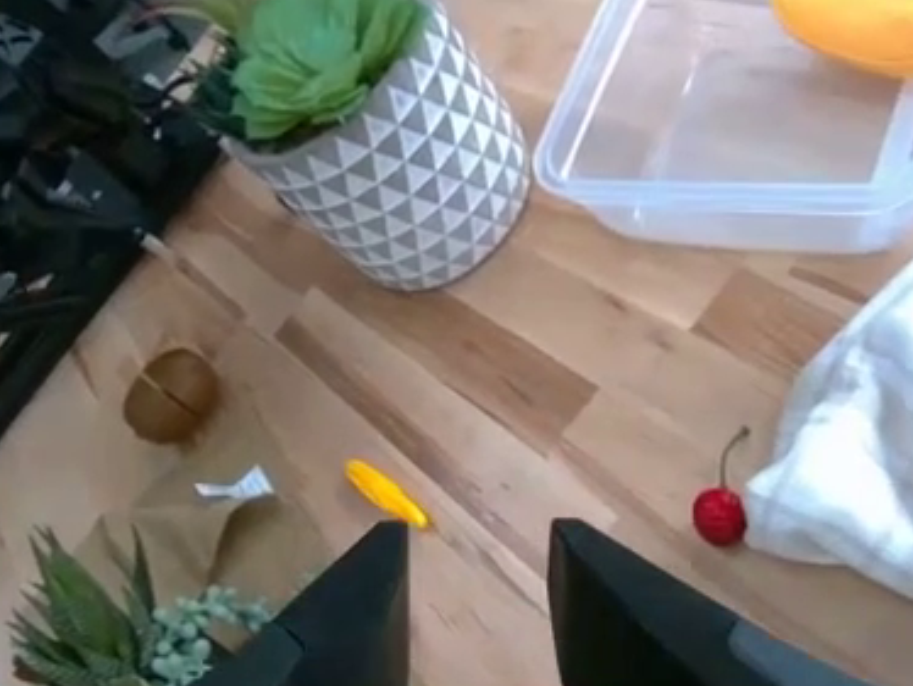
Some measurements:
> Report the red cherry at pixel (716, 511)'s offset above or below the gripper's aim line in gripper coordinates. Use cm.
8.8 cm down
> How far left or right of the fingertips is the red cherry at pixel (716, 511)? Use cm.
10.7 cm right
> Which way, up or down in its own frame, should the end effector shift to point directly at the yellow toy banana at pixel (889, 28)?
up
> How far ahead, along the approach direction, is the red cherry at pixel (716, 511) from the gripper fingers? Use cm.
18.0 cm
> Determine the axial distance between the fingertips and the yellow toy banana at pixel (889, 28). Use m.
0.277 m
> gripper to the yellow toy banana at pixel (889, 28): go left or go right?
right
